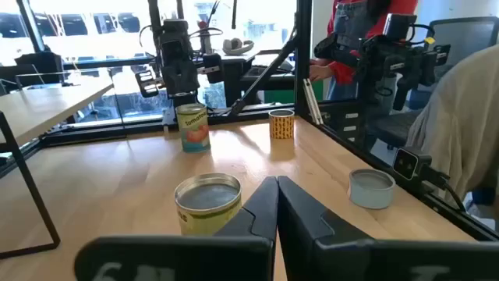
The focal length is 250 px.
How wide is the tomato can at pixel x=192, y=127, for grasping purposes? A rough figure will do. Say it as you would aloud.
seven centimetres
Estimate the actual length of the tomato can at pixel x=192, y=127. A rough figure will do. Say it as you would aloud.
eleven centimetres
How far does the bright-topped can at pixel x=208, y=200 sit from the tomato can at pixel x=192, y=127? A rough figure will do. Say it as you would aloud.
thirty-four centimetres
